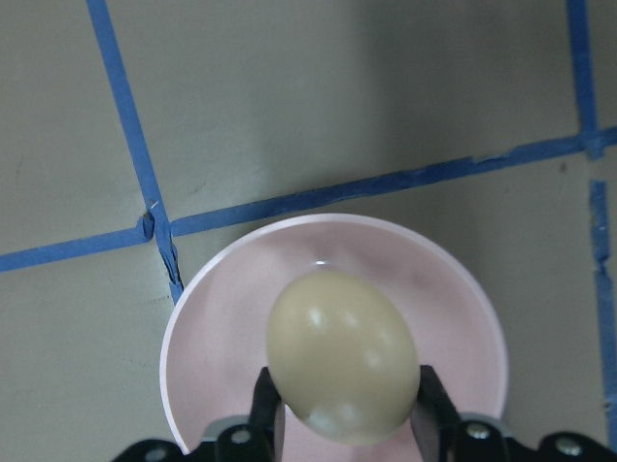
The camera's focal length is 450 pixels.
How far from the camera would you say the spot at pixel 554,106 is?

222 mm or so.

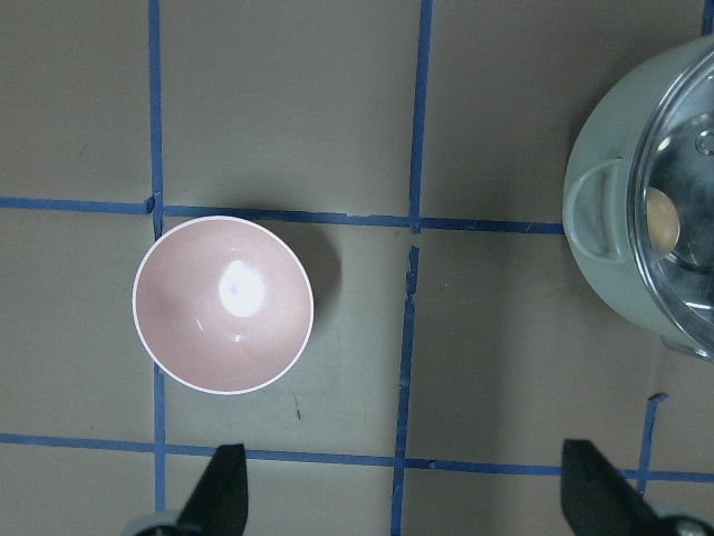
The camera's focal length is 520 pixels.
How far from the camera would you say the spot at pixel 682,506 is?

512 mm or so.

